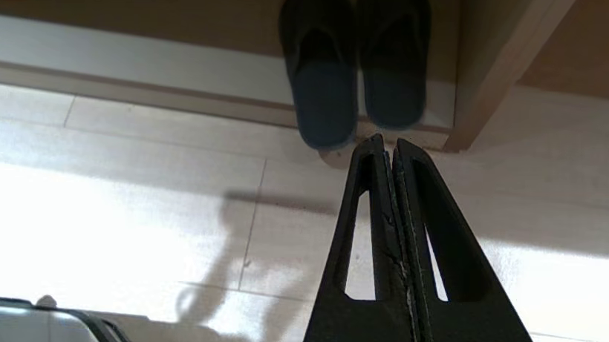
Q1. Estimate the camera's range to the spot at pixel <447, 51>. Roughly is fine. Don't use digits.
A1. sixty-nine centimetres

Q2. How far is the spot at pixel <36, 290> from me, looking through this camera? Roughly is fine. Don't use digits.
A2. sixty-seven centimetres

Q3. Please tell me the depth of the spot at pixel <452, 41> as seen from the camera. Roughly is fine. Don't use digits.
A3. seventy centimetres

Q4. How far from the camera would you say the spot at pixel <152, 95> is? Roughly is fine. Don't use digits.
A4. seventy-two centimetres

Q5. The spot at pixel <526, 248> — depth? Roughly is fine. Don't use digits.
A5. sixty-seven centimetres

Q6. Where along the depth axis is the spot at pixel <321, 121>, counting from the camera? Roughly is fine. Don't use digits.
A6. sixty-four centimetres

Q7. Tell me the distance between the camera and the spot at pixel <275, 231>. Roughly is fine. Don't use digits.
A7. sixty-nine centimetres

